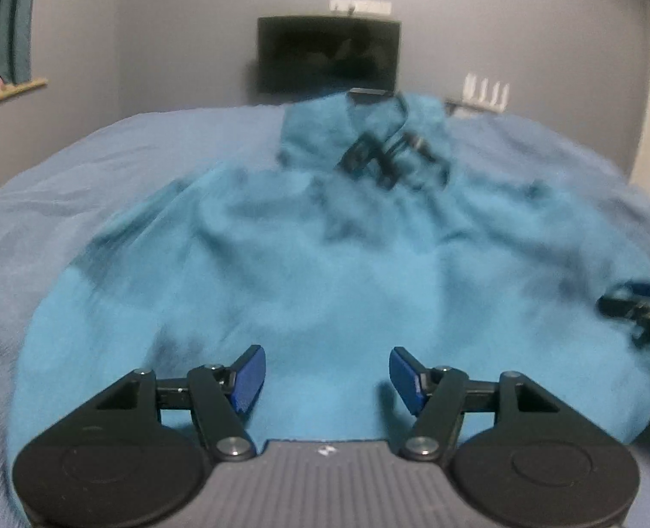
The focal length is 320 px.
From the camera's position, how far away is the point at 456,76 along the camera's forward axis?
153.5cm

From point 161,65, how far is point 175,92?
23.5cm

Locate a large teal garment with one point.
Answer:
[328, 265]

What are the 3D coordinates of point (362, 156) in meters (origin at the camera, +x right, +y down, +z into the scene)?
(0.049, -0.141, 0.403)

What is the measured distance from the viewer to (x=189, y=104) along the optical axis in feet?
5.800

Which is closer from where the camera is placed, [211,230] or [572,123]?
[211,230]

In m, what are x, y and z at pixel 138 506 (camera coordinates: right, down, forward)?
(-0.032, 0.041, 0.035)

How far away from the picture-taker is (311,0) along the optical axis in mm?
1382

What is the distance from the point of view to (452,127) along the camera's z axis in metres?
0.791

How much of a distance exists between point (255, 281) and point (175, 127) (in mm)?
667

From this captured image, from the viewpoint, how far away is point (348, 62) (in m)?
1.438

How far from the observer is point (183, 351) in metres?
0.170

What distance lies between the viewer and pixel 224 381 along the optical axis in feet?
0.334

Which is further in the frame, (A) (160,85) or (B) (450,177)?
(A) (160,85)

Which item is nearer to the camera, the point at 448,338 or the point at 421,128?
the point at 448,338

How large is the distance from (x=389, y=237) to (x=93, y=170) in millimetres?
524

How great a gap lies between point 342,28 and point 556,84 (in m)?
1.412

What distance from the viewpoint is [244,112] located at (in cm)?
80.1
